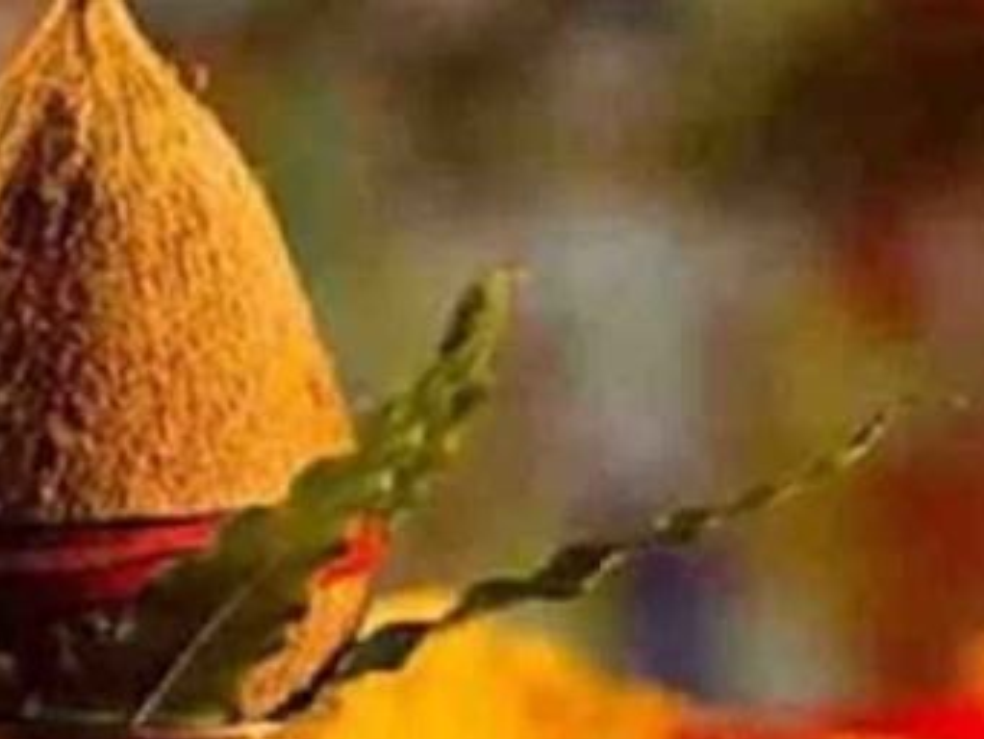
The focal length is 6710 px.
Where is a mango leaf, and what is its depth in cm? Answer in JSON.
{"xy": [598, 561], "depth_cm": 131.8}
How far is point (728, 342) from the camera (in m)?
1.909
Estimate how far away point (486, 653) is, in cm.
174.2
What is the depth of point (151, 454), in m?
1.289
